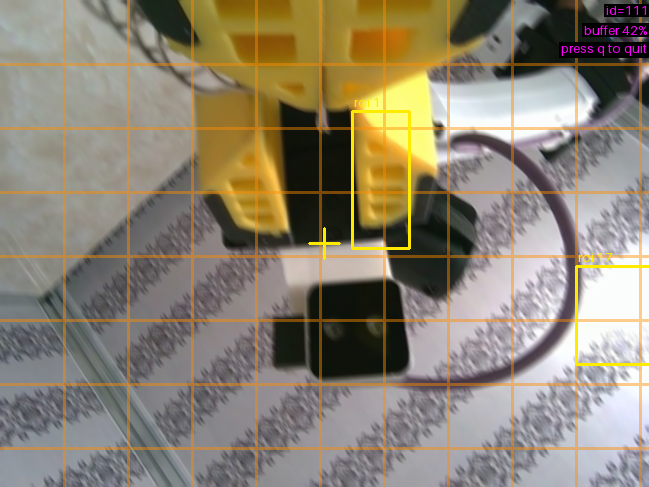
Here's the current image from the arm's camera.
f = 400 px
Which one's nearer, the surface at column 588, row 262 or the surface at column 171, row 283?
the surface at column 588, row 262
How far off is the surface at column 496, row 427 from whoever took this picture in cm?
approximately 65.0 cm
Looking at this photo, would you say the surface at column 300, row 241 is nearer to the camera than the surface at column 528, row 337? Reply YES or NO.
YES
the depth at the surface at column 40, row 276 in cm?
approximately 70.2 cm
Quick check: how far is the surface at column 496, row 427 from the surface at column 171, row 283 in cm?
approximately 64.2 cm
